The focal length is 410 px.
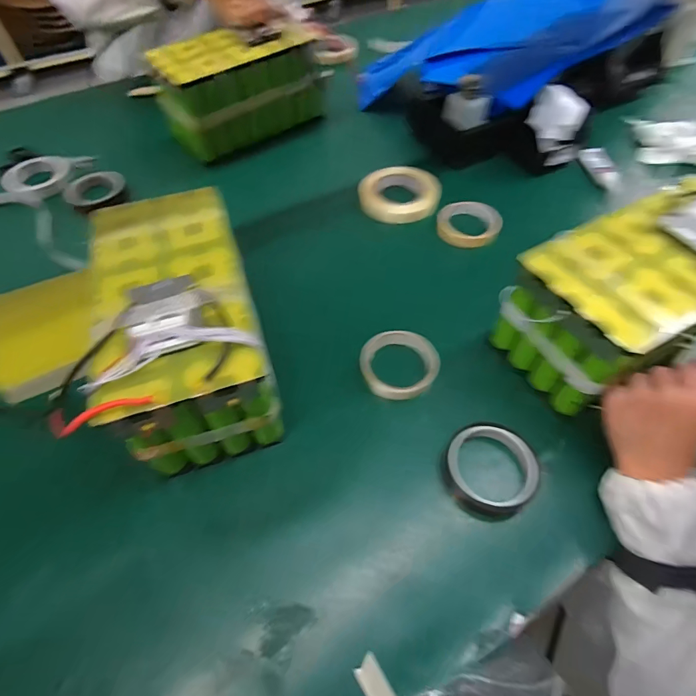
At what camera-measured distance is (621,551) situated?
1.234 feet

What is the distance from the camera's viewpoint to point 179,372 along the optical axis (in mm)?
336

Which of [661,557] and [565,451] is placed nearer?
[661,557]

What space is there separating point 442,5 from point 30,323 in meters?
1.58

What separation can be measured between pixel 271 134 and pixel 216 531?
2.279 feet

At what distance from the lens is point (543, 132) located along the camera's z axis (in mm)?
703

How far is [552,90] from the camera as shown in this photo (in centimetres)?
70.6

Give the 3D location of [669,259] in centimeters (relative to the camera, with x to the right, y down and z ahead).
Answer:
(32.0, -8.8, 40.6)

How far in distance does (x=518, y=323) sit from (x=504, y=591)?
0.28 metres

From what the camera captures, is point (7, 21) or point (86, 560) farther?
point (7, 21)

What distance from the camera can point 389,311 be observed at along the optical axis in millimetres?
595

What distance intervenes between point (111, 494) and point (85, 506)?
25 millimetres

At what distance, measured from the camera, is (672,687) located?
0.34m

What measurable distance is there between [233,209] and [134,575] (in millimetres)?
460

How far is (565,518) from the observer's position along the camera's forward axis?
0.41 metres

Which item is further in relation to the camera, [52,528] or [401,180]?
[401,180]

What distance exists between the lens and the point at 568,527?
40.4cm

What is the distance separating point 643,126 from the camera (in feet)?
2.46

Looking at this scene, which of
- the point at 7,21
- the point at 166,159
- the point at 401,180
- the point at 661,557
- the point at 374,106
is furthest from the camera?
the point at 7,21

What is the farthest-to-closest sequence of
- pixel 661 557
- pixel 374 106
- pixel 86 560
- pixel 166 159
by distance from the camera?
pixel 166 159 > pixel 374 106 > pixel 86 560 > pixel 661 557

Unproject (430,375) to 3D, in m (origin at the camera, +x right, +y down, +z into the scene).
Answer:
(0.097, 0.033, 0.483)

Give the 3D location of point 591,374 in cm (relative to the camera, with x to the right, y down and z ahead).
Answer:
(24.2, 2.7, 40.5)

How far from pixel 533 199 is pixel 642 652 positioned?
0.65m
